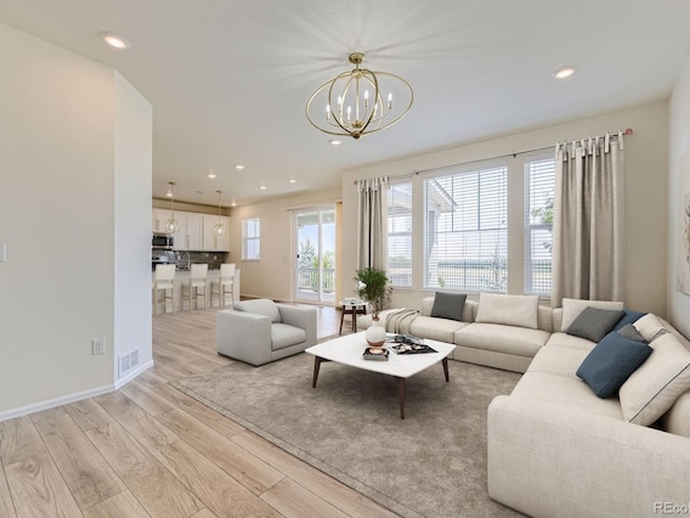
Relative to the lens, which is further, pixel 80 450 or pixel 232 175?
pixel 232 175

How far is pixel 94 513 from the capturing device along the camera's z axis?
146cm

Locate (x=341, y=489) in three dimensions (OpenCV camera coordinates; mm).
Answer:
(-16, 1197, 1631)

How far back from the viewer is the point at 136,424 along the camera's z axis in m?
2.24

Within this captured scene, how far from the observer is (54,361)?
251cm

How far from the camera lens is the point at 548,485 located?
1351 millimetres

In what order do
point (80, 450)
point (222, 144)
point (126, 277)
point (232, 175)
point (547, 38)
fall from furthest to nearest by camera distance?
point (232, 175) → point (222, 144) → point (126, 277) → point (547, 38) → point (80, 450)

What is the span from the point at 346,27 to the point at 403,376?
8.38 feet

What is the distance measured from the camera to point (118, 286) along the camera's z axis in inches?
113

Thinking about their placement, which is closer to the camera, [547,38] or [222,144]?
[547,38]

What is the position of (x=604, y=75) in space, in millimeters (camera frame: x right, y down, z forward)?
(2406, -1696, 2925)

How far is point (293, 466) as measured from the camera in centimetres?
181

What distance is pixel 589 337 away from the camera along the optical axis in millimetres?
3061

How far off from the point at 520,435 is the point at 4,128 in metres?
3.84

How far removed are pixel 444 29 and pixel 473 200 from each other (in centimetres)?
284

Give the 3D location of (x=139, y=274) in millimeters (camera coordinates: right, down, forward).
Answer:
(-2137, 159, 3247)

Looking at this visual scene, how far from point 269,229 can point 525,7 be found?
7.78m

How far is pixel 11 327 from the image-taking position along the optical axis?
2323 mm

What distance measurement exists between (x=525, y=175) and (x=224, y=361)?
4.54m

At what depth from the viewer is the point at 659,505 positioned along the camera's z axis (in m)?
1.15

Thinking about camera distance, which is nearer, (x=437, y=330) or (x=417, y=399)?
(x=417, y=399)

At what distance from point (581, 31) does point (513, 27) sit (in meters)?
0.52

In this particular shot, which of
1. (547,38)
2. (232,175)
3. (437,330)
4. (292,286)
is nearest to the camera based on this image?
(547,38)
